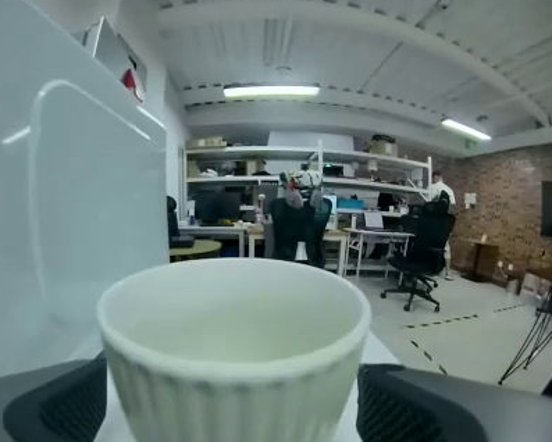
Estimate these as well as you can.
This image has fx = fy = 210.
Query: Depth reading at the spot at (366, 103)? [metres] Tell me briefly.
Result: Somewhere near 3.33 meters.
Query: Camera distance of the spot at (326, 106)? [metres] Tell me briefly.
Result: Approximately 3.56 meters.
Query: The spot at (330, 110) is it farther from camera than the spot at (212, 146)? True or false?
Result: True.
